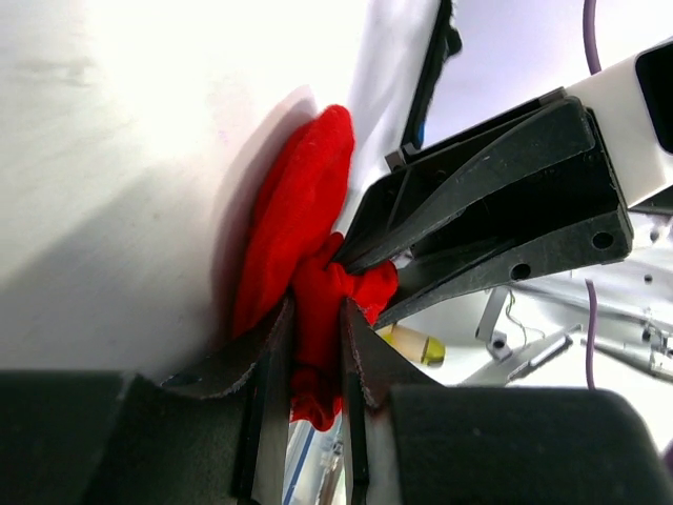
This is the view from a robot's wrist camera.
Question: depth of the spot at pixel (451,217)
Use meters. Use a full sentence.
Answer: From where the picture was taken, the spot at pixel (451,217) is about 0.172 m away.

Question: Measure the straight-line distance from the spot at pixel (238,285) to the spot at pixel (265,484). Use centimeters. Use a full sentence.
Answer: The spot at pixel (265,484) lies at a distance from the spot at pixel (238,285) of about 5.8 cm.

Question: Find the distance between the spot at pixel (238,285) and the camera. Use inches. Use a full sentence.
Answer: In this image, the depth of the spot at pixel (238,285) is roughly 4.8 in.

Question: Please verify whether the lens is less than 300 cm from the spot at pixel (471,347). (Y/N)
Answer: Y

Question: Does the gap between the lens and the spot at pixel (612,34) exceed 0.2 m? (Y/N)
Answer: Y

